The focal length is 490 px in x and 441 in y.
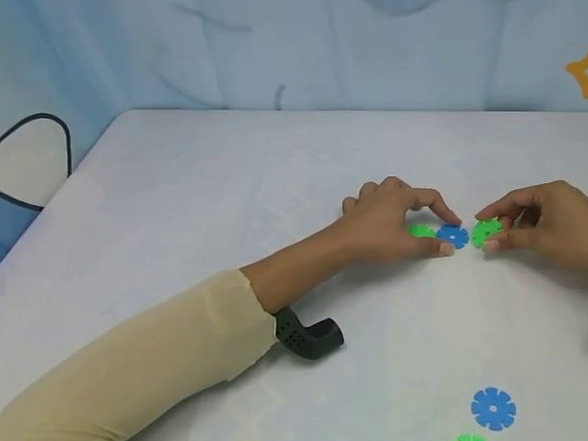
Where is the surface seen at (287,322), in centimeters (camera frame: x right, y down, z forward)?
(-0.3, 8.9, 40.8)

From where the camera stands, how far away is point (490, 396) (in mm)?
374

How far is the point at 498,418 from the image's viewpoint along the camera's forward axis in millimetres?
364

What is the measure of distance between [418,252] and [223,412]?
0.214m

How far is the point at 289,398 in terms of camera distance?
0.412 metres

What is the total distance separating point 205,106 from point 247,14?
175mm

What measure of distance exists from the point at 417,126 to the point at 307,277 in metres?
0.307

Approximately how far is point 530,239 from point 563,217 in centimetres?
3.6

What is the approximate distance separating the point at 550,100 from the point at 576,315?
1.053 feet

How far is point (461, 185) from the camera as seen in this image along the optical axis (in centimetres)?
52.3

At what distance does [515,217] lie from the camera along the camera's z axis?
456 millimetres

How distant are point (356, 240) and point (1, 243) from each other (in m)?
0.380

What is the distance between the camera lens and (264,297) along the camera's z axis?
401 millimetres

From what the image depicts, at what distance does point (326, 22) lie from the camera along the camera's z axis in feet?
1.772

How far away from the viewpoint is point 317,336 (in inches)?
16.21

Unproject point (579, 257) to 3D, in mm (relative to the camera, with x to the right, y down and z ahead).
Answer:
(232, 36, 371)

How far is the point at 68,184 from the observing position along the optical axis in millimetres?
632

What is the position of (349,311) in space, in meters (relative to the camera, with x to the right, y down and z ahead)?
(0.051, 0.092, 0.453)
